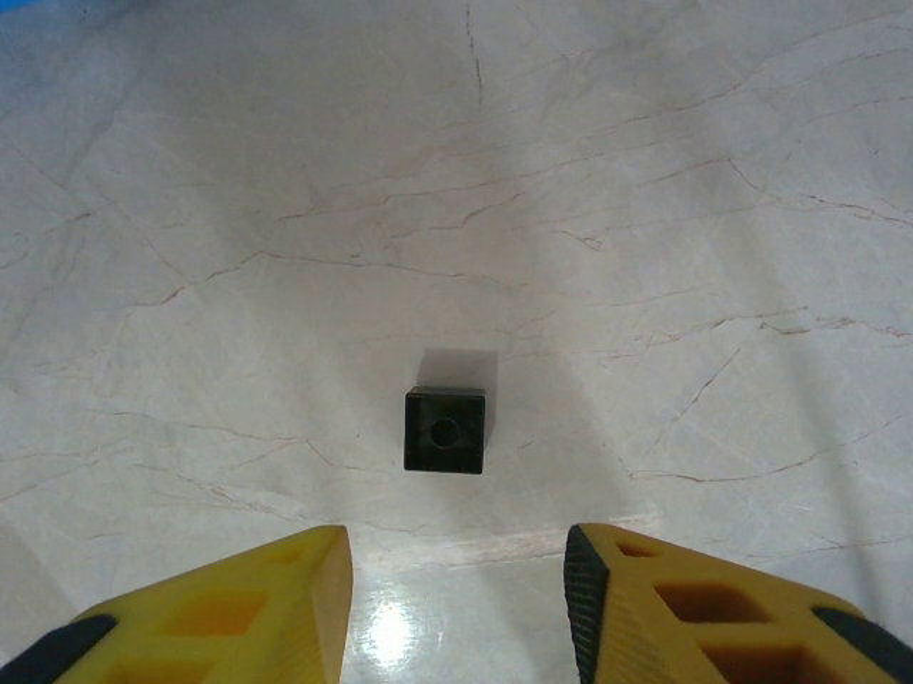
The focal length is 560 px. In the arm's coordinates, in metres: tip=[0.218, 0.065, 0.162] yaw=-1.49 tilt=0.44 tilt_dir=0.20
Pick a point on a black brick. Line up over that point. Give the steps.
Black brick: at (445, 428)
Spot straight below the gripper: (475, 424)
Error right in the picture ≈ -0.012 m
Error up in the picture ≈ -0.002 m
Picture right, in the arm's axes = (cos(yaw), sin(yaw)) = (cos(-1.49), sin(-1.49)) = (0.081, -0.997)
Picture up, in the arm's axes = (-sin(yaw), cos(yaw)) = (0.997, 0.081)
Move = error right × picture right + error up × picture up = -0.012 × (0.081, -0.997) + (-0.002) × (0.997, 0.081) = (-0.003, 0.012) m
Target = tip + move = (0.218, 0.065) + (-0.003, 0.012) = (0.215, 0.077) m
Length of the move = √((-0.003)² + 0.012²) = 0.012 m
Lined up before moving (within 0.02 m)? 0.012 < 0.02, so yes
